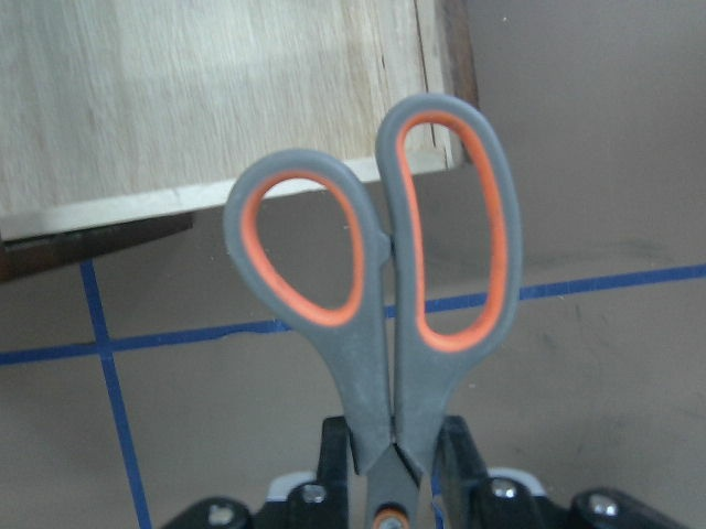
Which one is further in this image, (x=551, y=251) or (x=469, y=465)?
(x=551, y=251)

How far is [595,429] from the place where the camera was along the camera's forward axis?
0.405 metres

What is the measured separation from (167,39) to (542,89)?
25.6 centimetres

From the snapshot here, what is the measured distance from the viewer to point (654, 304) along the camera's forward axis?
1.270 feet

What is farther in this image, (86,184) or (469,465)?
(86,184)

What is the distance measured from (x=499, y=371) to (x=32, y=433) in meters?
0.378

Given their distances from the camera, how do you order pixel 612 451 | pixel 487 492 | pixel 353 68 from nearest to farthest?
pixel 487 492, pixel 353 68, pixel 612 451

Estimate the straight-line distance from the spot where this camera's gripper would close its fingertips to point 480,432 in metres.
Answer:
0.273

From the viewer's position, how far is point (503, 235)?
5.87 inches

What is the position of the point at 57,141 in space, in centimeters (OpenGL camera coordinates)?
(-13.7, 5.8, -23.6)

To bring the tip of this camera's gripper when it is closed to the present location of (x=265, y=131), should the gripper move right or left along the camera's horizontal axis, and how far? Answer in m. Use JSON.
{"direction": "left", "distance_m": 0.054}

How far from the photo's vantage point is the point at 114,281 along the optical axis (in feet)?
1.288

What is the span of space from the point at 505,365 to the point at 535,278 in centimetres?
7.2

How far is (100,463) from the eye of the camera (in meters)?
0.418

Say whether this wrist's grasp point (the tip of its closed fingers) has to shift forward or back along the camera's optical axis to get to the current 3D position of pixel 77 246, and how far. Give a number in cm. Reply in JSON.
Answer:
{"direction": "forward", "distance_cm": 5.2}

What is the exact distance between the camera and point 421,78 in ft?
0.700

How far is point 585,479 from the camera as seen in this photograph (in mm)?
413

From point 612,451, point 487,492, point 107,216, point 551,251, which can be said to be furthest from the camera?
point 612,451

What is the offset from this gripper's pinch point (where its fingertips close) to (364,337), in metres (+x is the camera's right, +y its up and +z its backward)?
(-0.010, 0.038, 0.019)

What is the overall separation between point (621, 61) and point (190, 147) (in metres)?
0.303

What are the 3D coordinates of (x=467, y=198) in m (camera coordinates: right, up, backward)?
(0.083, 0.050, -0.377)

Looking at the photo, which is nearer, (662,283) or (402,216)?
(402,216)

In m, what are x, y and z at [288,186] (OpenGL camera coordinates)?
(-0.033, 0.039, -0.253)

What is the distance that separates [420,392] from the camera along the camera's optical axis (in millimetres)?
145

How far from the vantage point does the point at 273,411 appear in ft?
1.339

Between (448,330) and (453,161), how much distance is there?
220 mm

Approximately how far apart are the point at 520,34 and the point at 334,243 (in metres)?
0.197
